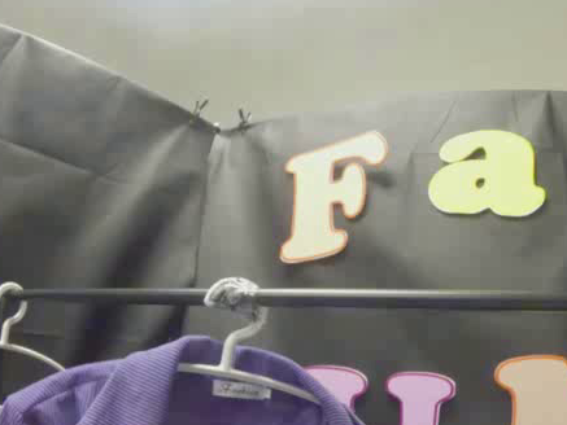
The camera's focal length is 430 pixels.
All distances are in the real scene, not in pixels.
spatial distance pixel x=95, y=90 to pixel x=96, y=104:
2.4 inches
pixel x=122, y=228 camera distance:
36.0 inches
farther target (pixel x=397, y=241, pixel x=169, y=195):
pixel x=169, y=195
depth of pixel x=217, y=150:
50.1 inches
